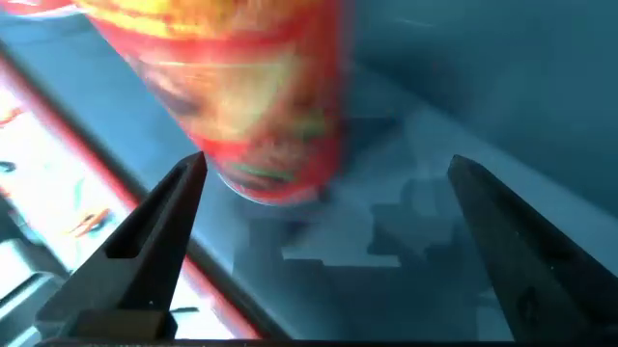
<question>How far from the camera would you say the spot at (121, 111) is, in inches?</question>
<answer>Around 7.6 inches.</answer>
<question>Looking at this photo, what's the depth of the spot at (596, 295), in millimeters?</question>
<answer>I'd say 67 millimeters.</answer>
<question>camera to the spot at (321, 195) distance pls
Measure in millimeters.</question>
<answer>I'd say 168 millimeters.</answer>
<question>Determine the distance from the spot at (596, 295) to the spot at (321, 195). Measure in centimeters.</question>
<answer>I'd say 11.6 centimeters.</answer>
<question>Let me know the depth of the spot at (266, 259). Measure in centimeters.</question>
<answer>It's roughly 16.2 centimeters from the lens.</answer>
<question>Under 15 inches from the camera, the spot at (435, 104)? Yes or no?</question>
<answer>yes</answer>
